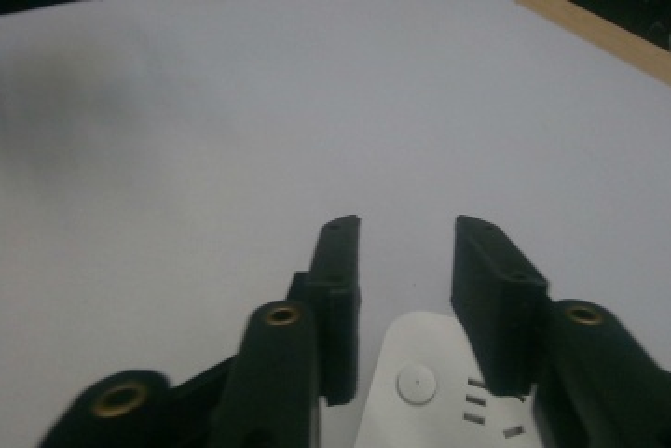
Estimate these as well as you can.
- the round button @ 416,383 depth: 15 cm.
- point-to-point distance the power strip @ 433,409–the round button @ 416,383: 1 cm.
